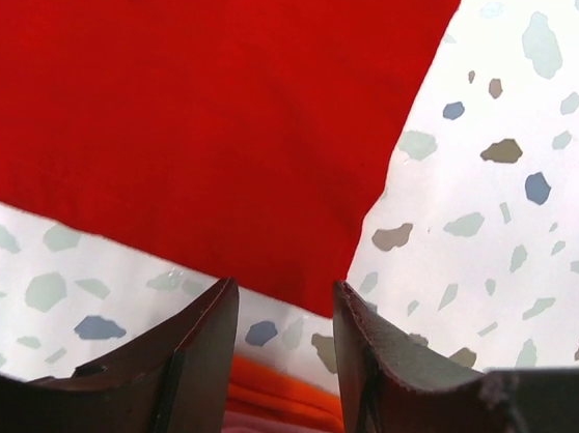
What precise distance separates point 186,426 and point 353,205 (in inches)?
4.73

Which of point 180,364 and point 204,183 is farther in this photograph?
point 204,183

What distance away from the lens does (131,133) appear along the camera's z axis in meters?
0.165

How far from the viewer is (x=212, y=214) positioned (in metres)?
0.176

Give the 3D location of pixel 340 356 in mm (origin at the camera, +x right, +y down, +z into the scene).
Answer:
(14, 39, 111)

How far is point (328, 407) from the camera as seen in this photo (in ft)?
0.637

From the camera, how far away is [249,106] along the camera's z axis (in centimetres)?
16.6

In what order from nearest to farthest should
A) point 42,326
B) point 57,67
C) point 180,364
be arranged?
point 180,364, point 57,67, point 42,326

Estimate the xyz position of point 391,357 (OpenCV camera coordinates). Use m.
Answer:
(0.020, 0.028, 0.078)

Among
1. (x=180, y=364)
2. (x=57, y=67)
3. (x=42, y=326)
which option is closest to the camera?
(x=180, y=364)

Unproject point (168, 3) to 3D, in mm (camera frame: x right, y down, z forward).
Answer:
(-46, -81, 155)

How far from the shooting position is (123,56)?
158mm

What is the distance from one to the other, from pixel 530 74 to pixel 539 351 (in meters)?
0.141

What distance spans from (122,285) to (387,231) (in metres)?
0.121

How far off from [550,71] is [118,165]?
189 mm

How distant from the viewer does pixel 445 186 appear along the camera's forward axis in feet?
0.594

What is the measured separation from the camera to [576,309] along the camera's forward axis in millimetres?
201

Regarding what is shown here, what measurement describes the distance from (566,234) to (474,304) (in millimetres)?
56

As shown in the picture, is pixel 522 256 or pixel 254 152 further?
pixel 522 256

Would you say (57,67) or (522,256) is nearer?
(57,67)

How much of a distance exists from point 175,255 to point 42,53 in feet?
0.306

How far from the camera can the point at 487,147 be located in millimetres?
178

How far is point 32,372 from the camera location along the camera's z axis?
189 mm
